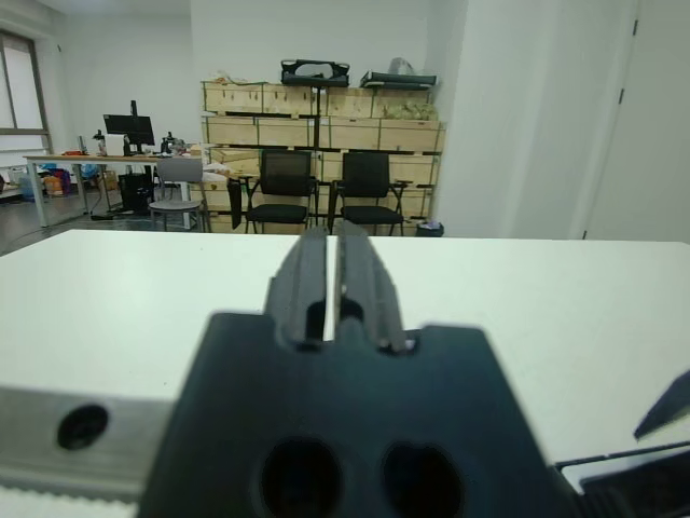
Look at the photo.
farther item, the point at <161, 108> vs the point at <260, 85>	The point at <161, 108>
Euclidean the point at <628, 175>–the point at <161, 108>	5.0 meters
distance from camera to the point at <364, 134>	2.9 meters
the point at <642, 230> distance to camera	2.0 meters
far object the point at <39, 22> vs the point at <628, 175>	The point at <39, 22>
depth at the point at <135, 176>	3.6 meters
